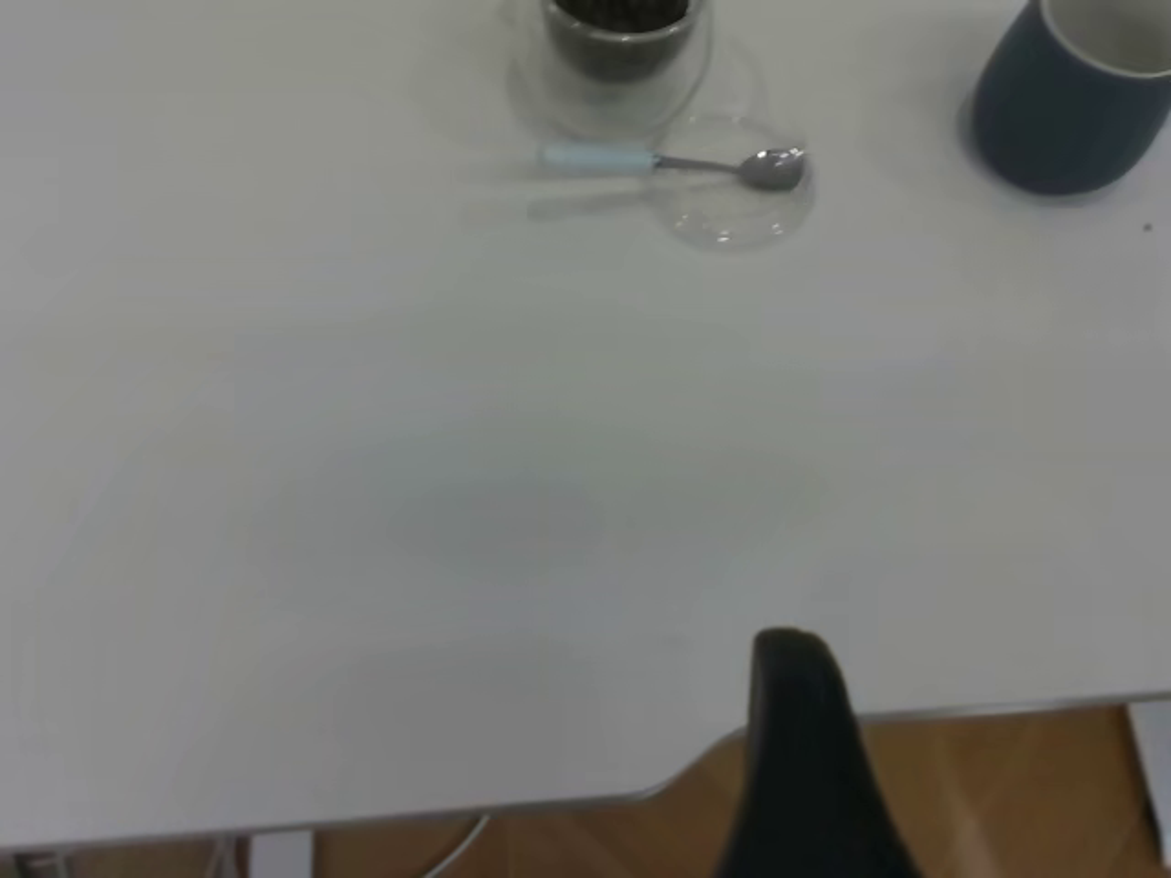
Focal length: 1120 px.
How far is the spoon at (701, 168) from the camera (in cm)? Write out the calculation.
Actual span ≈ 13.3 cm
Opposite edges: (549, 167), (805, 169)
Span in the image = √((805 − 549)² + (169 − 167)²) = 256 px
Depth = focal length × actual span ÷ span in the image = 1120 × 13.3 ÷ 256 = 58.2 cm
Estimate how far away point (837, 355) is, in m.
0.548
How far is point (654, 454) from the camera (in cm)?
51.9
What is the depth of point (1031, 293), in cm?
57.1
